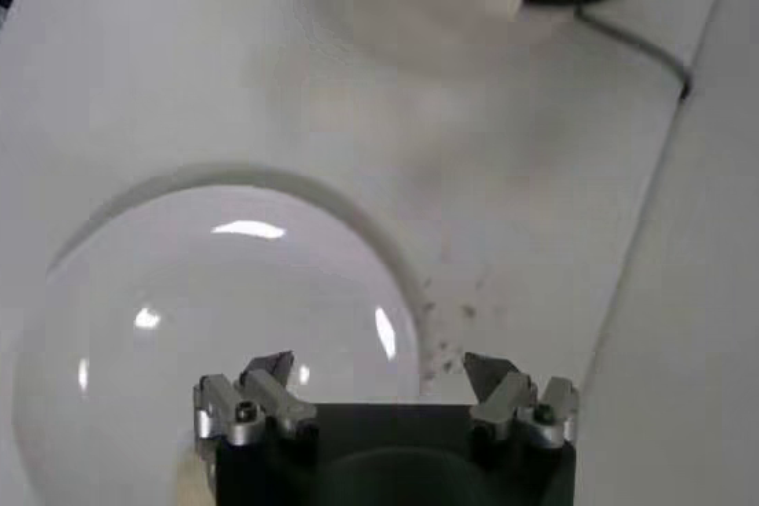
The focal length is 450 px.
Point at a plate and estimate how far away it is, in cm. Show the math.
Position in the image: (223, 277)
Endpoints: (14, 413), (380, 258)
Size in pixels = sqrt((380 - 14)**2 + (413 - 258)**2) = 397 px
Physical size ~ 31.3 cm
Distance = focal length * physical size / size in pixels = 450 * 31.3 / 397 = 35.5 cm
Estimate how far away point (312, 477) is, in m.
0.124
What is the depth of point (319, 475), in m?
0.124
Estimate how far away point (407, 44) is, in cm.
38.9
